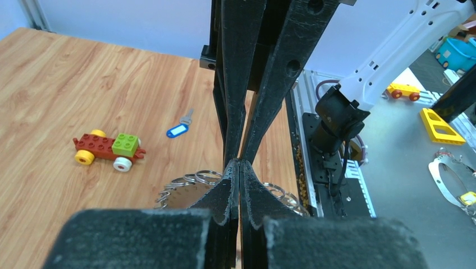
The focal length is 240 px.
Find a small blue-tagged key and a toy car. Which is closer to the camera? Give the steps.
Small blue-tagged key: pixel (181, 129), depth ≈ 50.2 cm
Toy car: pixel (119, 149), depth ≈ 39.7 cm
Depths: 39.7 < 50.2
Closer to the camera: toy car
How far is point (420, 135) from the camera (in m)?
0.661
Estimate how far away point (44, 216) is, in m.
0.350
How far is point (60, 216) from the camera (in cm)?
35.5
